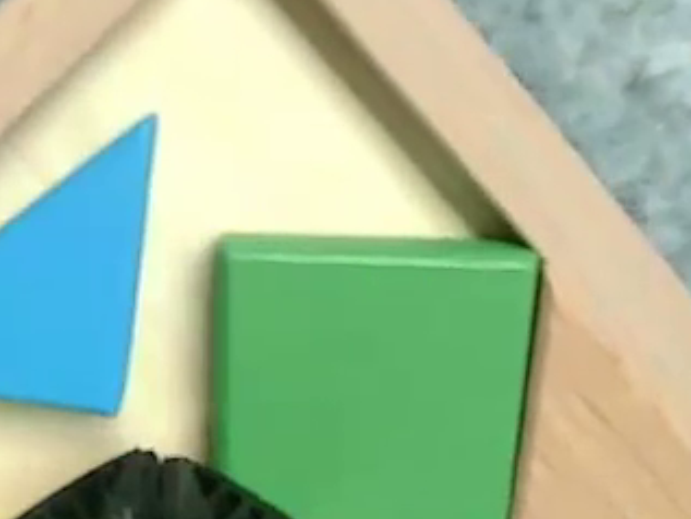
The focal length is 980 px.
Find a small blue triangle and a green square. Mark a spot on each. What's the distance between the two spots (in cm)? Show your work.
Small blue triangle: pixel (27, 319), depth ≈ 11.1 cm
Green square: pixel (371, 358), depth ≈ 11.0 cm
Offset in the image plane ≈ 3.9 cm
Depth offset = 11.1 − 11.0 = 0.1 cm
Straight-line distance = √(offset in the image plane² + depth offset²) = √(3.9² + 0.1²) = 3.9 cm
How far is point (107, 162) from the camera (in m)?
0.108
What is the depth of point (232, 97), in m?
0.109
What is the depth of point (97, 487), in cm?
11.2
